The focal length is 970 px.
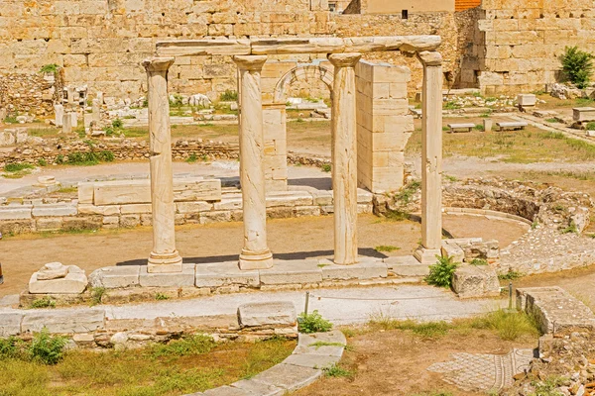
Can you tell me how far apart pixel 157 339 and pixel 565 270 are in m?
7.04

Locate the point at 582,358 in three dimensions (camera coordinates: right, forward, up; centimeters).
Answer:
(306, 1042, -173)

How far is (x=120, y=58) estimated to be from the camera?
124 ft

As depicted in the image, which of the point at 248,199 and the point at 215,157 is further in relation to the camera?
the point at 215,157

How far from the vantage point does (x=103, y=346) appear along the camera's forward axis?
1237 cm

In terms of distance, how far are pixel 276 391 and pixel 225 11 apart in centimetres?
2905

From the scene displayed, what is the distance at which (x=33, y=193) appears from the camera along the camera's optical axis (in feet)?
75.6

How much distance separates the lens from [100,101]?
1407 inches

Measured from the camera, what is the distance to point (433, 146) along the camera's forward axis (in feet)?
51.3

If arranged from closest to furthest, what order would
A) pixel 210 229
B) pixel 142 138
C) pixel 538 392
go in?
pixel 538 392 → pixel 210 229 → pixel 142 138

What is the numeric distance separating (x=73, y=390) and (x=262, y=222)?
16.5 ft

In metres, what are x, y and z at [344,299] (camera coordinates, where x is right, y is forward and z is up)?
(0.71, 14.55, -1.52)

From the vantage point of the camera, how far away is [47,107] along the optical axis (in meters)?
35.4

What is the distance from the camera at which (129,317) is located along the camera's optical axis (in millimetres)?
14047

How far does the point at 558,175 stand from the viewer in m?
23.4

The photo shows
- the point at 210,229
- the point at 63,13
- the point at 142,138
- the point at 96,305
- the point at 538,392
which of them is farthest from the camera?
the point at 63,13

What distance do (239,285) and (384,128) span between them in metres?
7.55

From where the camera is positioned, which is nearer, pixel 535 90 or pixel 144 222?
pixel 144 222

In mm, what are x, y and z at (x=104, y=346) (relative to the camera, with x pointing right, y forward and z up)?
(-2455, 12359, -1899)

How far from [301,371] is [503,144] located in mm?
18271

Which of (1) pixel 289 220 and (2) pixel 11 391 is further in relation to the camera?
(1) pixel 289 220

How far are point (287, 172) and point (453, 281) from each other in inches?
385

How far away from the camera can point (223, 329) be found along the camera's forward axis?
12484 mm
